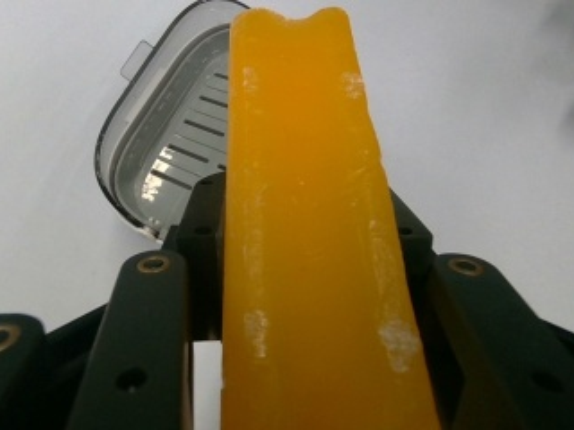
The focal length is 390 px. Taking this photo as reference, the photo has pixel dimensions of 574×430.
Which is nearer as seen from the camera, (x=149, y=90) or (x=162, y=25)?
(x=149, y=90)

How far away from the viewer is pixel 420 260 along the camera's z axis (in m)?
0.09

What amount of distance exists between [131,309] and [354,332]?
0.04 meters

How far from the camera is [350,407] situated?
6.4cm

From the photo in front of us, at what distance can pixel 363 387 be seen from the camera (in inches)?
2.59

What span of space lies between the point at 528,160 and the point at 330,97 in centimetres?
21.7

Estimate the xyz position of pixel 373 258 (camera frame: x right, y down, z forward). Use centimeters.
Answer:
(1.7, 0.9, 7.8)

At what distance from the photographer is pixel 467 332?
6.3cm

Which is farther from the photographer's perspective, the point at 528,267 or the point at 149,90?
the point at 528,267

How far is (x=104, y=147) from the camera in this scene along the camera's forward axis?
17.3 cm

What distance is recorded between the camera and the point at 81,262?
0.680 feet

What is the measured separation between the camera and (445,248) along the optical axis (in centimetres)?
23.7

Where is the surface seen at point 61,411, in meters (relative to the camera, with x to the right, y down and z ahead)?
(-0.037, 0.033, 0.062)

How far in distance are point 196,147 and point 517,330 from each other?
0.16 metres

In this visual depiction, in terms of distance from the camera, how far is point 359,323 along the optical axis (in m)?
0.07

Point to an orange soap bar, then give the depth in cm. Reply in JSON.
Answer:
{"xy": [313, 233], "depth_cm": 7.9}

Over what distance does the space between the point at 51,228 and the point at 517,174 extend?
284 millimetres

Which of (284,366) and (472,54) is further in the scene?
(472,54)
